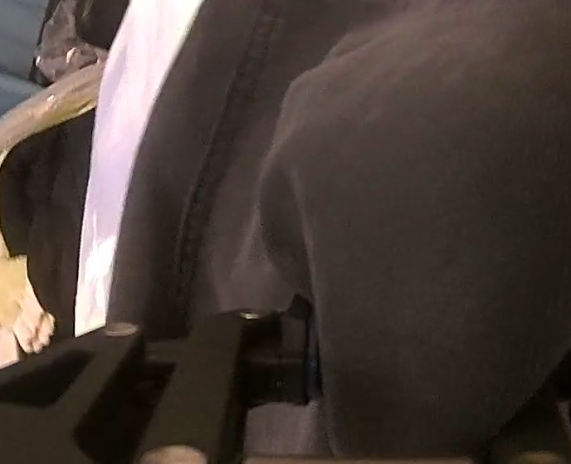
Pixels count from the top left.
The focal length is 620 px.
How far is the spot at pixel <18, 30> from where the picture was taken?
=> 1.43 metres
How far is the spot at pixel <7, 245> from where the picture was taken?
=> 1.07 metres
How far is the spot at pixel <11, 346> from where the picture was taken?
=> 1.14 metres
